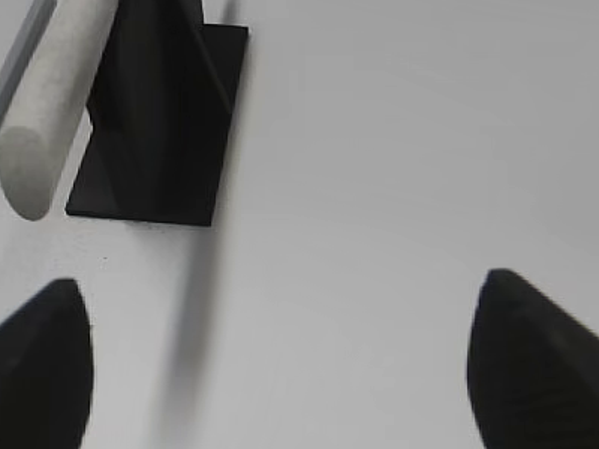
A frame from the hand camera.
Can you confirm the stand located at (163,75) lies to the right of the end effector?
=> no
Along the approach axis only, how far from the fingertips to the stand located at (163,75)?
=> 10.5 inches
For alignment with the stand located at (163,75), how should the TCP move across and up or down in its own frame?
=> left 2.2 inches, down 1.3 inches
